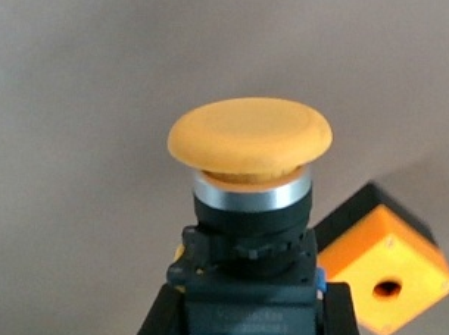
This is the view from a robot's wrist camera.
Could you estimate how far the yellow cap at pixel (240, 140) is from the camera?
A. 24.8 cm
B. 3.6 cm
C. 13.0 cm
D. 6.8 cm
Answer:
C
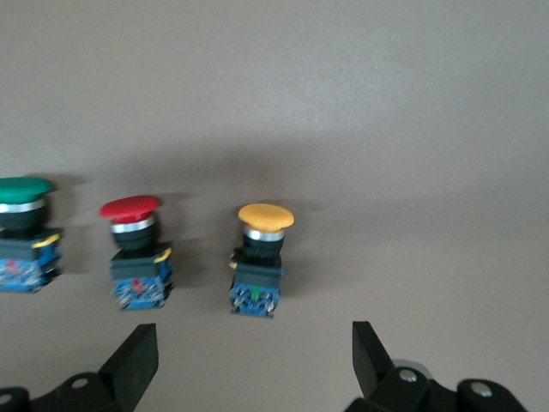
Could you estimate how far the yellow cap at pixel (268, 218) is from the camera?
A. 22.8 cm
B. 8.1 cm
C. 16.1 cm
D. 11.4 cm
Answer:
A
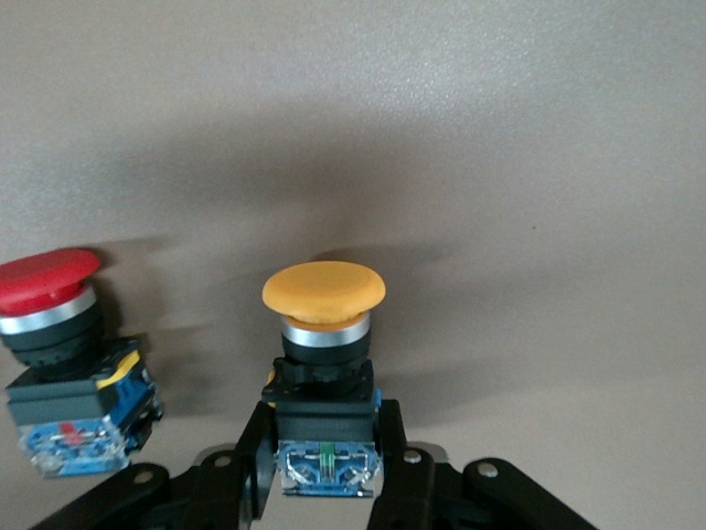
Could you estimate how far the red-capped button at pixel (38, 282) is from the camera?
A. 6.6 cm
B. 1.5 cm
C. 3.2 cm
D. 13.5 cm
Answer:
D
